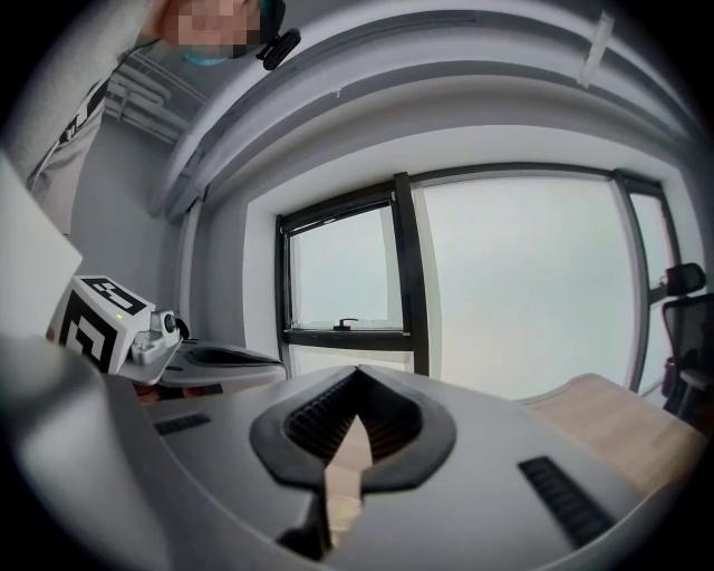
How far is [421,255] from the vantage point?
77.4 cm

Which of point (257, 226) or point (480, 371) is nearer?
point (480, 371)

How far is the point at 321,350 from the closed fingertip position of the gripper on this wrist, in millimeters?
1042

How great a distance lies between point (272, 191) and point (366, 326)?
982 mm

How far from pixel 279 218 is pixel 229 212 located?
403mm

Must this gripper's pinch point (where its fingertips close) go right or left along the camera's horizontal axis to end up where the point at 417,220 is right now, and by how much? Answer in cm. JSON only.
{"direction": "right", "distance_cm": 31.8}

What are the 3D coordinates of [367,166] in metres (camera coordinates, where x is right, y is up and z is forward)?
(0.052, 0.597, 0.768)

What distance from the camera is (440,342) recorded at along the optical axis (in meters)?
0.795

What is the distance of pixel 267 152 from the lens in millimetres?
798

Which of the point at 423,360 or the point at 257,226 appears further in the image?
the point at 257,226

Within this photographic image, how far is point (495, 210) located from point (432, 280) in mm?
529

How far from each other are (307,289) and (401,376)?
3.675 feet

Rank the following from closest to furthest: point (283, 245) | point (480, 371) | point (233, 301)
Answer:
1. point (480, 371)
2. point (233, 301)
3. point (283, 245)

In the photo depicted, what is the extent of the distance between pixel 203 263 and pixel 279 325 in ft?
3.097

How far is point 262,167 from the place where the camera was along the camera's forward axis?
3.002 feet

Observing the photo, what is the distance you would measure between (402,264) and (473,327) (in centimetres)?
48.6

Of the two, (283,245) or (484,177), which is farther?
(283,245)

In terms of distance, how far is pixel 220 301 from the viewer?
1000 mm

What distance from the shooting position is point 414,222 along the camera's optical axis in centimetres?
79.3

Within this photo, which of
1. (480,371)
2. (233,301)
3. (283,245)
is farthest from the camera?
(283,245)

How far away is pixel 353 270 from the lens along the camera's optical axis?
3.345ft

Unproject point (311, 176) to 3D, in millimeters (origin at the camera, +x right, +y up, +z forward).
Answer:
(-247, 569, 804)

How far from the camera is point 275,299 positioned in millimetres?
1107

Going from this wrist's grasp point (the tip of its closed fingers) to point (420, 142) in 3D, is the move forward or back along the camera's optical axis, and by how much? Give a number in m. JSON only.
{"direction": "forward", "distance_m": 0.491}

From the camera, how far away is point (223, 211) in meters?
1.092

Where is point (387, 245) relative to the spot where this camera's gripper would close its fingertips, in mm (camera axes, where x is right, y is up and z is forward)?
(178, 260, 829)

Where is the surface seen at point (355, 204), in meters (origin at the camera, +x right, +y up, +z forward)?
(-0.014, 0.469, 0.962)
